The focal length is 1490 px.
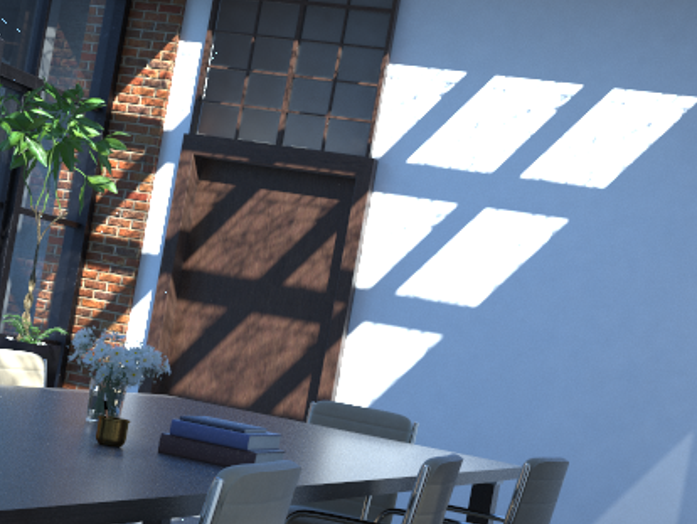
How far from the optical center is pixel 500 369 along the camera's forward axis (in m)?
9.46

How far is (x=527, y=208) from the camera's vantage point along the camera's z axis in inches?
375

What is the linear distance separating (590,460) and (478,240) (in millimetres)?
1574

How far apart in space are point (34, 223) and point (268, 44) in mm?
1979

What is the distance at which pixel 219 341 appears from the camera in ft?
33.4

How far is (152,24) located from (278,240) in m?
1.79

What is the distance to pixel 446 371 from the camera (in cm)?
958

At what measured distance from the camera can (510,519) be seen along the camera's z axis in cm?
531

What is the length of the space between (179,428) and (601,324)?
5519 mm

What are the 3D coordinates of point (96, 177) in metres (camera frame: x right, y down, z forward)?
(-1.59, -0.53, 9.48)

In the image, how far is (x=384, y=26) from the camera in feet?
32.6

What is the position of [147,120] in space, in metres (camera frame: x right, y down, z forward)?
(-1.40, -0.98, 10.43)

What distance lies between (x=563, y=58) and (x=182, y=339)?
318 cm

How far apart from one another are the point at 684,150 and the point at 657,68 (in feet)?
1.81

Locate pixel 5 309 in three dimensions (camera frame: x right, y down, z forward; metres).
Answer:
(-2.24, 0.31, 9.77)

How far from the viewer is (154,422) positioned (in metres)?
5.31

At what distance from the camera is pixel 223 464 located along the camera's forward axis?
13.5ft

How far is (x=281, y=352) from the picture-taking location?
10026 millimetres
